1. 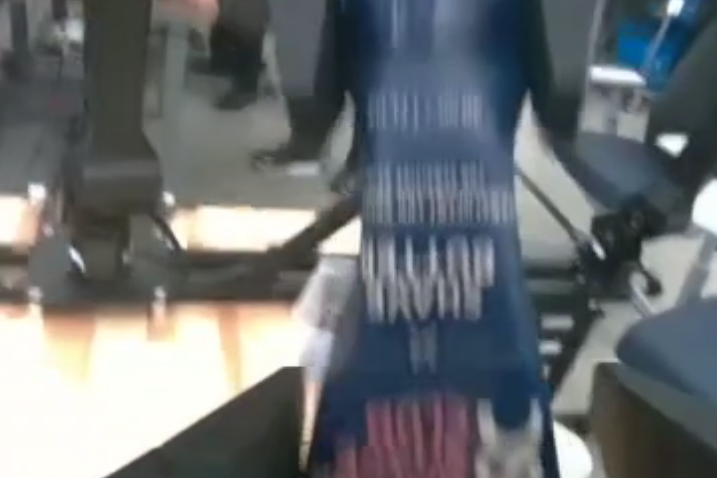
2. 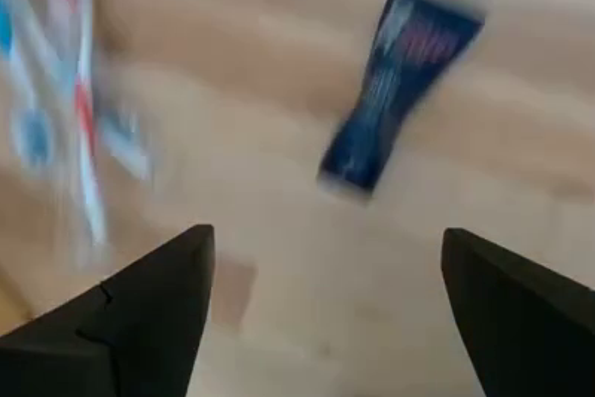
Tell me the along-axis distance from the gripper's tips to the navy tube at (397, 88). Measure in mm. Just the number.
140
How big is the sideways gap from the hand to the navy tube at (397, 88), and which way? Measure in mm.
45 to the right
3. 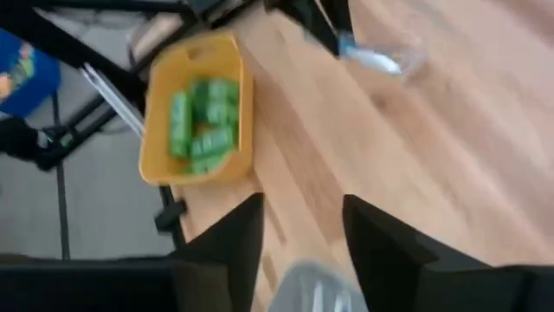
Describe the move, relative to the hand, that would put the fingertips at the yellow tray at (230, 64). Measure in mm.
82 to the left, 38 up, 348 forward
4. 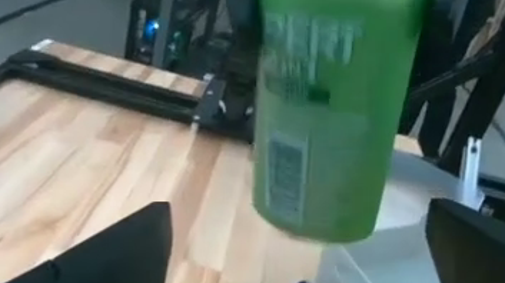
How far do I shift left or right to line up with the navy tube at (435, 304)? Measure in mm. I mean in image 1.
5 to the left
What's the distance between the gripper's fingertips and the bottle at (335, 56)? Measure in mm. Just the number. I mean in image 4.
37
